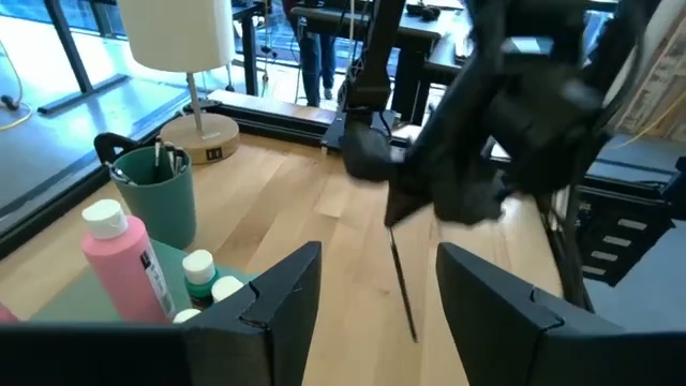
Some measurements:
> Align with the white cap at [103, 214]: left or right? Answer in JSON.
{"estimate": "left"}
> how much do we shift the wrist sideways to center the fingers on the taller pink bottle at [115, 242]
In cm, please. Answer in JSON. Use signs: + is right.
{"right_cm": -20.5}
